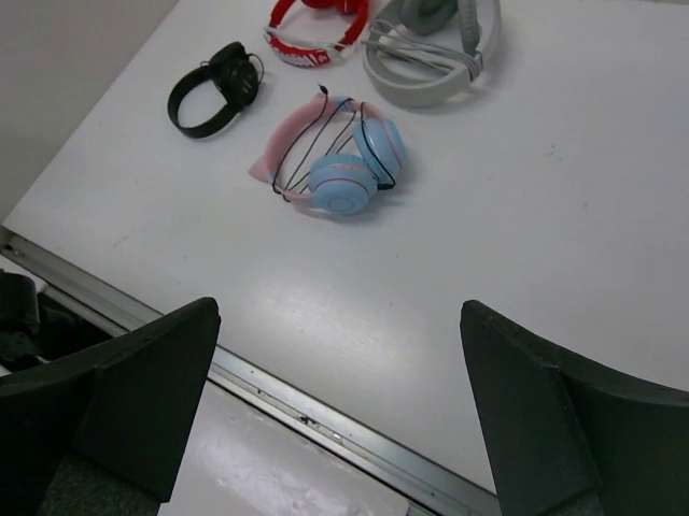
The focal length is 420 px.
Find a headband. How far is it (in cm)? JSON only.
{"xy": [307, 54], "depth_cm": 68.1}
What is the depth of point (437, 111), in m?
0.609
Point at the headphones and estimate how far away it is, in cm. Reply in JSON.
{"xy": [424, 16], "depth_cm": 63.9}
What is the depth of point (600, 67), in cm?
57.6
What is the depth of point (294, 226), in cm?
58.6
